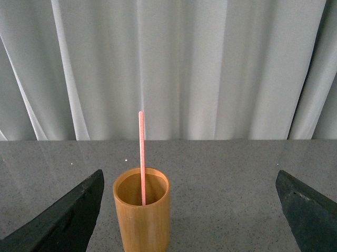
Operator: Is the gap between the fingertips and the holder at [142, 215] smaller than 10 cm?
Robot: No
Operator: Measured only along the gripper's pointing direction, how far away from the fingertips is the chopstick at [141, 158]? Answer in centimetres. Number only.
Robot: 18.1
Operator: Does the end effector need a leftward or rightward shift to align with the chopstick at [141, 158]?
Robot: left
